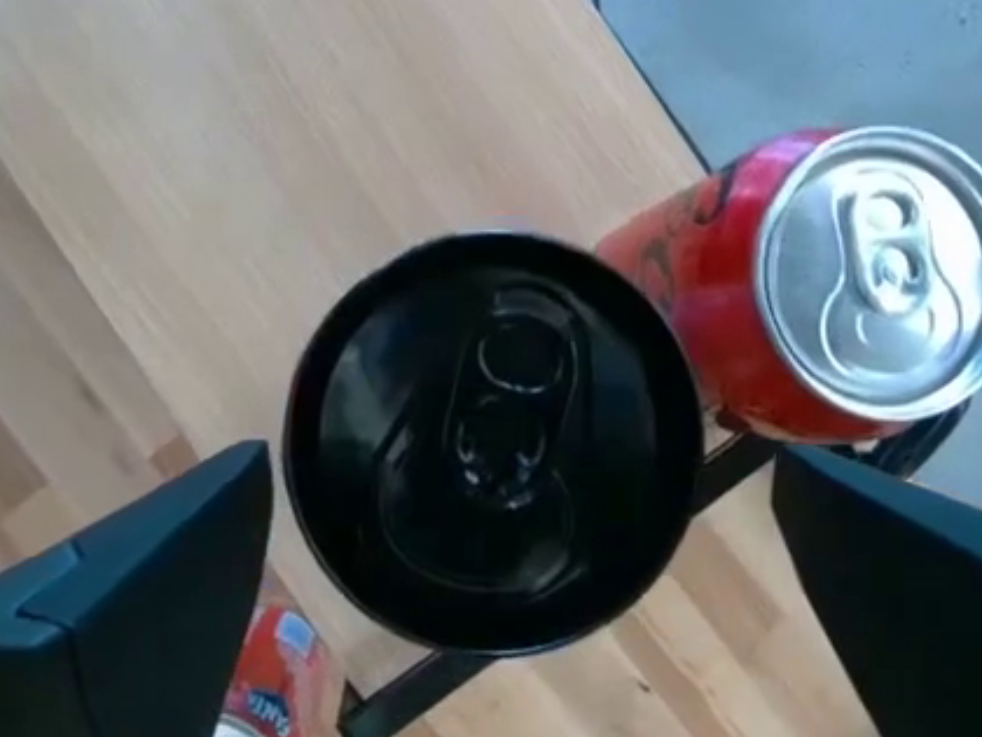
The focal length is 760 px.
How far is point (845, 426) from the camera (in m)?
0.144
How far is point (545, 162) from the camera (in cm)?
26.0
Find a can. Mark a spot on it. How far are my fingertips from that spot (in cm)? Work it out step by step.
Where the fingertips would meet: at (546, 472), depth ≈ 10.9 cm
Can: at (826, 267), depth ≈ 13.6 cm
Forward = object depth − fingertip depth = 13.6 − 10.9 = 2.7 cm
Right of the fingertips ≈ 5.3 cm
Down from the fingertips ≈ -3.2 cm
Total distance = √(forward² + right² + down²) = √(2.7² + 5.3² + (-3.2)²) = 6.8 cm
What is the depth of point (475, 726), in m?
0.390
